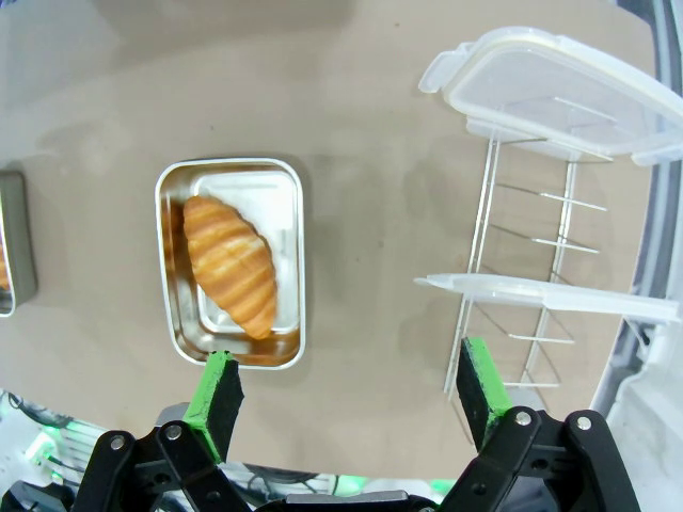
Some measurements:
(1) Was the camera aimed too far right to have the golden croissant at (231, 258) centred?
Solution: yes
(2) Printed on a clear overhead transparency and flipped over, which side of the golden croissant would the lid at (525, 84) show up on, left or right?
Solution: left
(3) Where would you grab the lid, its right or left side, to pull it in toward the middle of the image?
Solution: left
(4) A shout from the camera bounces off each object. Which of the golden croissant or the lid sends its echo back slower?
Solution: the golden croissant
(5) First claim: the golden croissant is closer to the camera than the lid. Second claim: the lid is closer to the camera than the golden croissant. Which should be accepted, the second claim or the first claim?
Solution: the second claim
